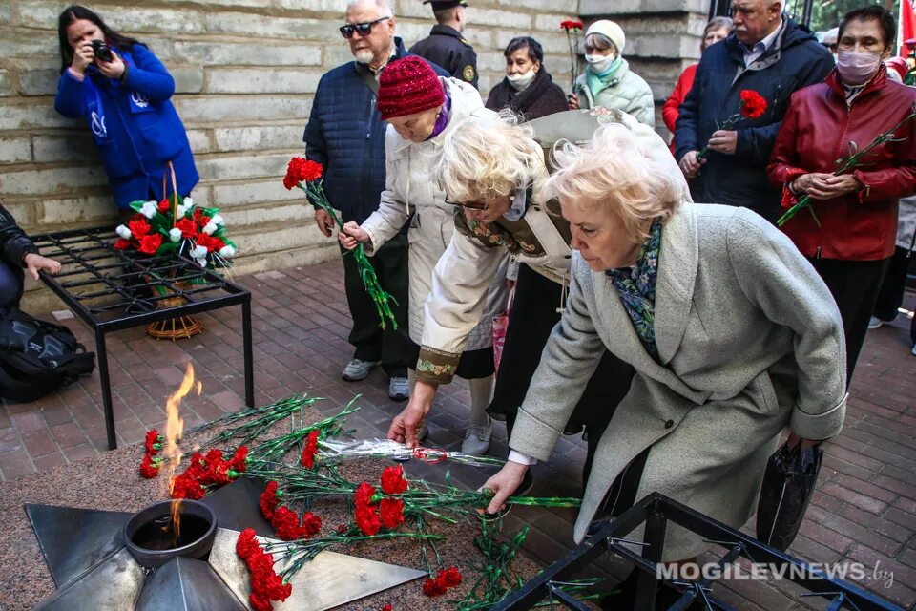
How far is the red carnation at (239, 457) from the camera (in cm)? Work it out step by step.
Edges: (241, 445), (238, 472)
True size: about 9.1 cm
Apparent size = sqrt((241 - 238)^2 + (472 - 445)^2) = 27 px
Focal length: about 750 px
Depth = focal length * true size / apparent size = 750 * 9.1 / 27 = 252.8 cm
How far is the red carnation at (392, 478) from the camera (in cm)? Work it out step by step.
Edges: (394, 465), (394, 495)
True size: about 8.5 cm
Apparent size = 495 - 465 = 30 px
Depth = focal length * true size / apparent size = 750 * 8.5 / 30 = 212.5 cm
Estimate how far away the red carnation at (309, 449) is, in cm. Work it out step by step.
Edges: (316, 430), (305, 468)
True size: about 13.3 cm
Apparent size = sqrt((316 - 305)^2 + (468 - 430)^2) = 40 px
Depth = focal length * true size / apparent size = 750 * 13.3 / 40 = 249.4 cm
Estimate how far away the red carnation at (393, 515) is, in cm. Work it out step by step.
Edges: (391, 497), (391, 529)
True size: about 8.9 cm
Apparent size = 529 - 497 = 32 px
Depth = focal length * true size / apparent size = 750 * 8.9 / 32 = 208.6 cm
